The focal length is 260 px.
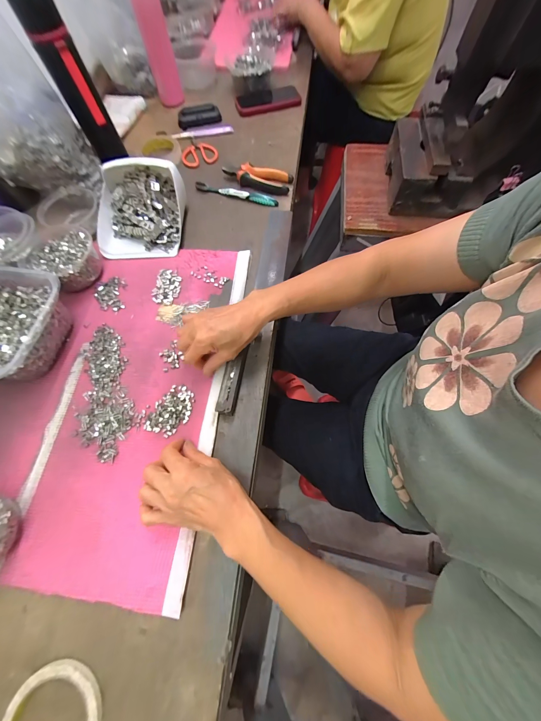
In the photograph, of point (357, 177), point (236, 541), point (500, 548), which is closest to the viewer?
point (500, 548)

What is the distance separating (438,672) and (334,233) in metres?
0.963

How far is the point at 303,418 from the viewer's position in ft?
1.952

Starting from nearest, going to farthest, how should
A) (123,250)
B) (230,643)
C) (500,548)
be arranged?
(500,548) → (230,643) → (123,250)

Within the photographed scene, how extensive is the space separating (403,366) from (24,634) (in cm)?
60.2

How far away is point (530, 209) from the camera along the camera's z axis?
223mm

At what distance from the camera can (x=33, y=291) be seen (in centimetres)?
40.3

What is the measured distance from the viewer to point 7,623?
0.298 metres

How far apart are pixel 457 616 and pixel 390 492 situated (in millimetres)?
205

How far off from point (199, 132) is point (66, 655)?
960 millimetres

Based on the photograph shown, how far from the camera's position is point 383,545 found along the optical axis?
2.908 feet

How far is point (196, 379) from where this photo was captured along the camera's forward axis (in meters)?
0.392

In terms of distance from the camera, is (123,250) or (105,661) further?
(123,250)

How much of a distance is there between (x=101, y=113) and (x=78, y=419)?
601 mm

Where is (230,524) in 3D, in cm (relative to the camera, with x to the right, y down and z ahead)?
(-4.2, 16.9, 26.9)

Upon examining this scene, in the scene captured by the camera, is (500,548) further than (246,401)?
No

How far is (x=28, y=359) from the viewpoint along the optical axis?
359 mm

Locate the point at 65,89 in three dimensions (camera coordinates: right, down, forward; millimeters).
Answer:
(-378, -500, 481)

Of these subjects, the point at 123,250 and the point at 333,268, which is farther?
the point at 123,250

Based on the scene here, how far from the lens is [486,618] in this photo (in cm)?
18.3

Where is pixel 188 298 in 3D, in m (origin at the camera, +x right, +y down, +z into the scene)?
(-0.142, -0.107, 0.451)

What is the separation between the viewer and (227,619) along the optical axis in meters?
0.293

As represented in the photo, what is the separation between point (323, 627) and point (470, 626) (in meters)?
0.121
